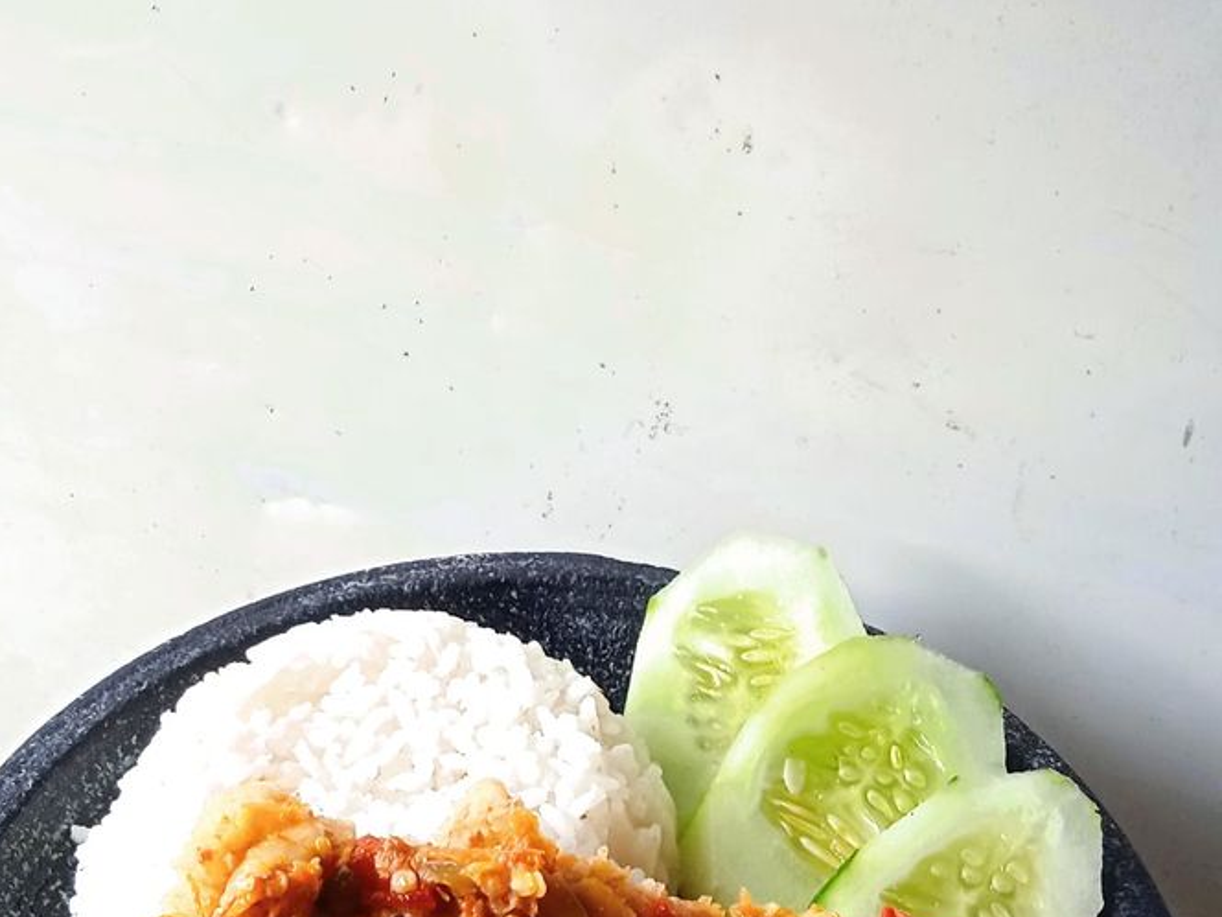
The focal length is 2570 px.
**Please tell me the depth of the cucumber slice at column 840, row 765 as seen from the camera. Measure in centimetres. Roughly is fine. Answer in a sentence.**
Measured from the camera, the cucumber slice at column 840, row 765 is 39 cm away.

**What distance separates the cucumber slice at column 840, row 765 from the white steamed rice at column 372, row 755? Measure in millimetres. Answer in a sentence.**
The distance from the cucumber slice at column 840, row 765 to the white steamed rice at column 372, row 755 is 72 mm.

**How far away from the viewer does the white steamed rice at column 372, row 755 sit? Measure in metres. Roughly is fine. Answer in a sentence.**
The distance between the lens and the white steamed rice at column 372, row 755 is 0.40 m.

